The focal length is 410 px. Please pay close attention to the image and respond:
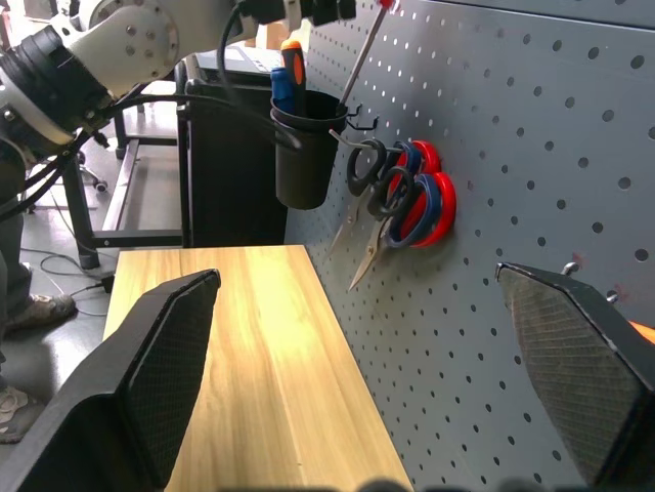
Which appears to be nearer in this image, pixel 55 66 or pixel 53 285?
pixel 55 66

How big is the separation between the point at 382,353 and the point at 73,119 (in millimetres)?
342

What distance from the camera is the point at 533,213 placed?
235 millimetres

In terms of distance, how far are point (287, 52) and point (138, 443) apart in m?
0.374

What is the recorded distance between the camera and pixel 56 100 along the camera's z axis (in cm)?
26.5

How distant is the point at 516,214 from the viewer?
24.7 centimetres

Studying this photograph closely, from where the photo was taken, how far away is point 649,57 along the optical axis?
0.177 meters

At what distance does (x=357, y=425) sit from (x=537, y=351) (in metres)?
0.363

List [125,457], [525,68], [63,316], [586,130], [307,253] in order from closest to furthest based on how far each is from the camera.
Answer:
[125,457], [586,130], [525,68], [307,253], [63,316]

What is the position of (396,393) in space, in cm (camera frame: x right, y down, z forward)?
(7.3, 14.5, 39.5)

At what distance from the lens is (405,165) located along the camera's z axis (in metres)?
0.313

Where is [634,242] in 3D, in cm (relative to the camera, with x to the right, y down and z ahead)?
(14.5, -0.1, 18.5)

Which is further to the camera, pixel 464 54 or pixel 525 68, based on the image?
pixel 464 54

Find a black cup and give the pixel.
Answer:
(305, 141)

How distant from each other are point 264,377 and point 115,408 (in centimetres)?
40.8

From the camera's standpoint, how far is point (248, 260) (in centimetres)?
63.6

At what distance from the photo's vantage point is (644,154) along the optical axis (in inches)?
7.07

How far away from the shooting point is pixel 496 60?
10.19 inches
